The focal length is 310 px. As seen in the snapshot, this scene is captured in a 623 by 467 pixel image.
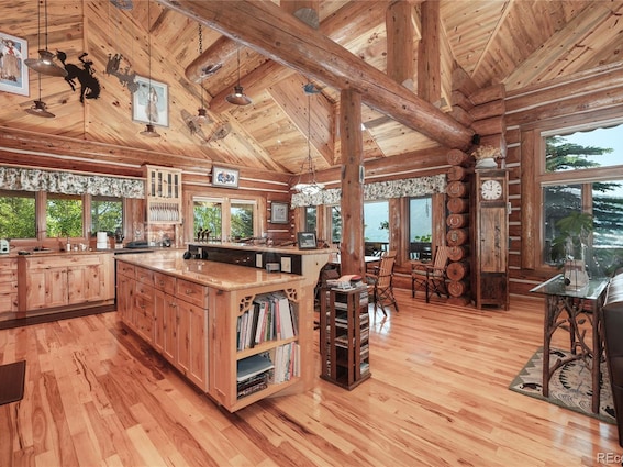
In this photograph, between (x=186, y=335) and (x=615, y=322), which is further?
(x=186, y=335)

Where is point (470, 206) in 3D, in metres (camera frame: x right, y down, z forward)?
(2.83, -0.49, 5.38)

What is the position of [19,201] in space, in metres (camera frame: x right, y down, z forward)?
(-4.85, -0.53, 5.17)

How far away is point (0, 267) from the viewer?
4.48 metres

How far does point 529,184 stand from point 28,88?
8335 mm

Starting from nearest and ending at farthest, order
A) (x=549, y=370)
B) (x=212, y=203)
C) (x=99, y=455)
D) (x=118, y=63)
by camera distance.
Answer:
(x=99, y=455), (x=549, y=370), (x=118, y=63), (x=212, y=203)

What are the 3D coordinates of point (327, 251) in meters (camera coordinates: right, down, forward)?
(0.15, 0.15, 2.66)

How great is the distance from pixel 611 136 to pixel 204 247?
6.14 metres

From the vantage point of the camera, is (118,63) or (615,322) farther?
(118,63)

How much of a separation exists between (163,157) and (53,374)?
15.6ft

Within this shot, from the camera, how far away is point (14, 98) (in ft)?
15.9

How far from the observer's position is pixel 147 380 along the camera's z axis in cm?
269

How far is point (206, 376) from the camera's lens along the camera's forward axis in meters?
2.26

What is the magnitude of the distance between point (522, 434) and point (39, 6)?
7.55 metres

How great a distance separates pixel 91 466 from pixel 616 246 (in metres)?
6.57

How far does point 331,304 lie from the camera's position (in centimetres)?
268

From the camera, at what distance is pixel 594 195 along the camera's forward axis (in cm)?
471

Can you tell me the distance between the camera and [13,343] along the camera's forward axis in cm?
361

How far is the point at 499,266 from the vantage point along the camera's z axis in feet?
15.9

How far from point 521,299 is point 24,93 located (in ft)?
29.0

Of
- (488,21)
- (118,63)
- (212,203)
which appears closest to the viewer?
(488,21)

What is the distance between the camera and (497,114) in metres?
5.23

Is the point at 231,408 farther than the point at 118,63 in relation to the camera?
No
